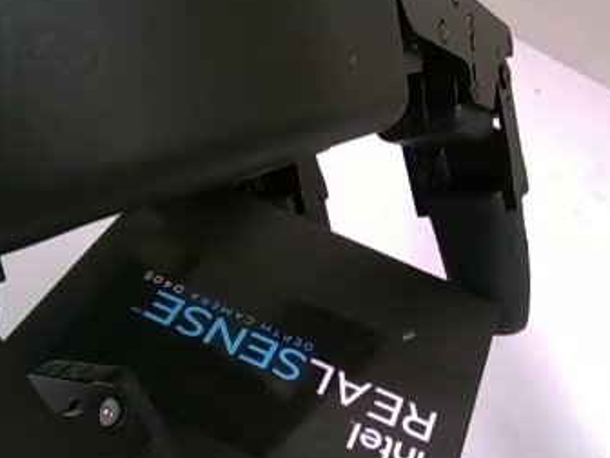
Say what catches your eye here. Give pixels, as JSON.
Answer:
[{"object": "lid", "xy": [289, 440]}]

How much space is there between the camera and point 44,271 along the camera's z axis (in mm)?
281

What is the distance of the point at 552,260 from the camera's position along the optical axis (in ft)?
1.414

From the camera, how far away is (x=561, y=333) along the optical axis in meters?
0.392

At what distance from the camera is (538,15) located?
0.573m

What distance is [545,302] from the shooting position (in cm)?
40.3

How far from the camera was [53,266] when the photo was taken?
28.4 cm

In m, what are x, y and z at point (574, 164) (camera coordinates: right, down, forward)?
(0.196, -0.047, 0.511)

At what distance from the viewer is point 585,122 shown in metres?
0.555

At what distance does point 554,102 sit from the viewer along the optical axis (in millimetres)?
555
